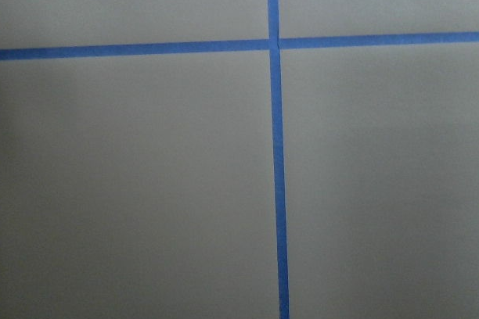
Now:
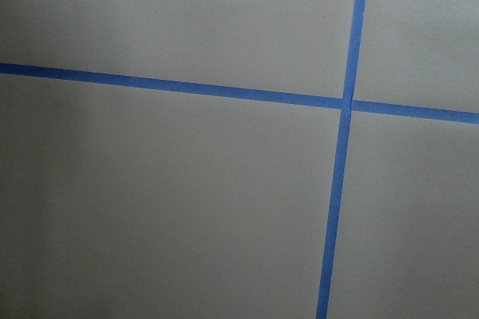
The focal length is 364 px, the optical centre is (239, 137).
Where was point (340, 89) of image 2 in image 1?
[266, 29]
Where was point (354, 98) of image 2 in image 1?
[281, 37]
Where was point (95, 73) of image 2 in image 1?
[9, 50]
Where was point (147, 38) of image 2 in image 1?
[58, 5]
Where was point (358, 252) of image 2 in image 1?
[307, 186]
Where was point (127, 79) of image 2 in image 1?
[45, 51]
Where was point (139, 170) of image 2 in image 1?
[76, 143]
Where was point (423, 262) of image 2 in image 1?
[369, 185]
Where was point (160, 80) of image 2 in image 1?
[80, 46]
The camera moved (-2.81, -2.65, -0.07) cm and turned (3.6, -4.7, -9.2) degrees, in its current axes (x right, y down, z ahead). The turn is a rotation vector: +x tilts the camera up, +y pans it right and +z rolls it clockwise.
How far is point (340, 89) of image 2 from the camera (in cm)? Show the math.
Same point in image 1: (266, 29)
Lens distortion: small
Corrected for the turn = (266, 29) rotated by (-3.6, 4.7, 9.2) degrees = (311, 60)
Shift in x = 311 - 340 = -29 px
Pixels from centre = 311 - 239 = 72 px
Depth = (focal length × move right - pixels from centre × move ahead) / shift = (364 × (-2.81) - 72 × (-0.07)) / (-29) = (-1022.84 - (-5.04)) / (-29) = -1017.8 / (-29) = 35.1 cm
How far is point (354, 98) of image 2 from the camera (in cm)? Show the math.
Same point in image 1: (281, 37)
Lens distortion: small
Corrected for the turn = (281, 37) rotated by (-3.6, 4.7, 9.2) degrees = (324, 70)
Shift in x = 324 - 354 = -30 px
Pixels from centre = 324 - 239 = 85 px
Depth = (focal length × move right - pixels from centre × move ahead) / shift = (364 × (-2.81) - 85 × (-0.07)) / (-30) = (-1022.84 - (-5.95)) / (-30) = -1016.89 / (-30) = 33.9 cm
